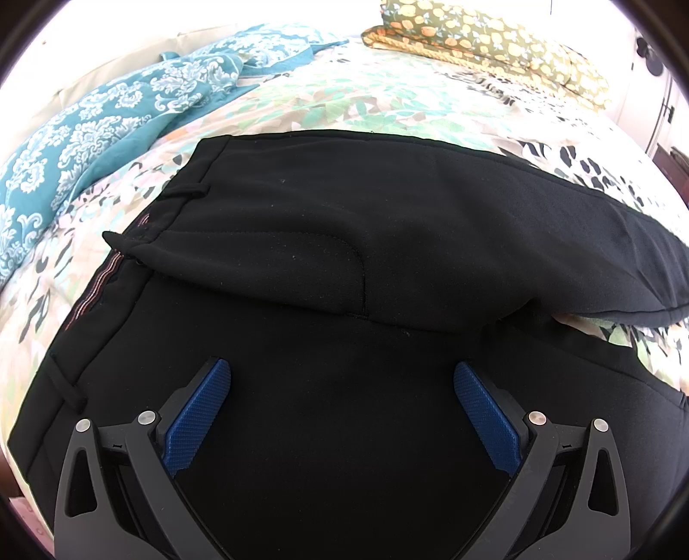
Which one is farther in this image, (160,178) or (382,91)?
(382,91)

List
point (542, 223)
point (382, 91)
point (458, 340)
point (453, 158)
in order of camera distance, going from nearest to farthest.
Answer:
point (458, 340), point (542, 223), point (453, 158), point (382, 91)

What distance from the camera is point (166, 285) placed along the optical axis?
0.13m

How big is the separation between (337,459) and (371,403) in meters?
0.03

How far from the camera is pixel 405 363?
4.05 inches

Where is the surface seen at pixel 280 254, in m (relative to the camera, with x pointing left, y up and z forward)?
(0.027, 0.014, 0.117)

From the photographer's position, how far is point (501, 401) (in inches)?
2.81

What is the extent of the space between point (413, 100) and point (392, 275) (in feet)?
1.12

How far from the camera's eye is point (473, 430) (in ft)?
0.28

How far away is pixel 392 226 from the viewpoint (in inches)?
4.62

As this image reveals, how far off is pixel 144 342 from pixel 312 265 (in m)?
0.10

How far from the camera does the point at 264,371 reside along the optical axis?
0.10m

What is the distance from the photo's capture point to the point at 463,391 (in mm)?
91

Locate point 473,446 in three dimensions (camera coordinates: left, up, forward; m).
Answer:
(-0.053, -0.065, 0.083)

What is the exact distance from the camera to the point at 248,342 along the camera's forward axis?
0.359 feet

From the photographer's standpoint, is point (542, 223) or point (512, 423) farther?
point (542, 223)

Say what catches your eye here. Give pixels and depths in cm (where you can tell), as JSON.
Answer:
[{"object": "floral bedsheet", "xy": [344, 94], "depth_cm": 31.9}, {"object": "teal patterned blanket", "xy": [99, 116]}]

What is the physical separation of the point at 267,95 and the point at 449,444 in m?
0.48
